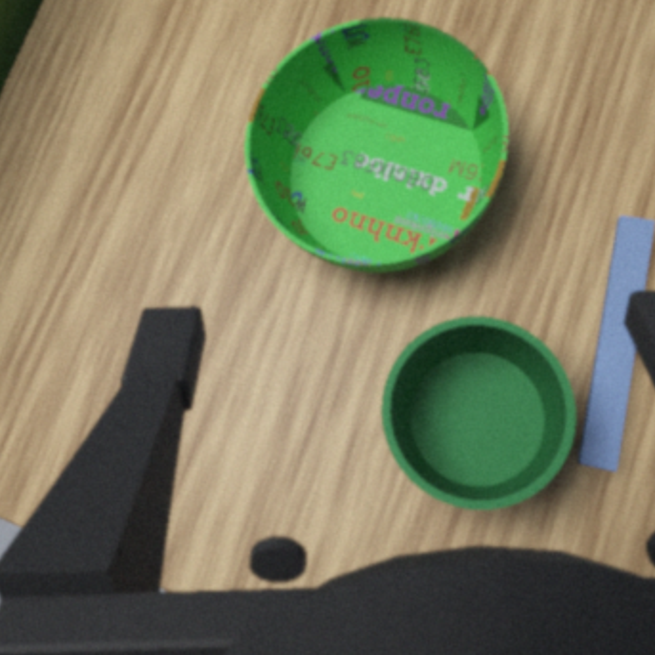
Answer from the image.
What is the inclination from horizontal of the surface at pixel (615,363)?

0°

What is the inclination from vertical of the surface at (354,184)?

90°

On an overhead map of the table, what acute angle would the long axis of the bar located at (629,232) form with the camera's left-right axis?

77°

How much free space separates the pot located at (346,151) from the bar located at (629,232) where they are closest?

7cm

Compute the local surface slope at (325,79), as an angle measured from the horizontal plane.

75°

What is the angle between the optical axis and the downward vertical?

14°

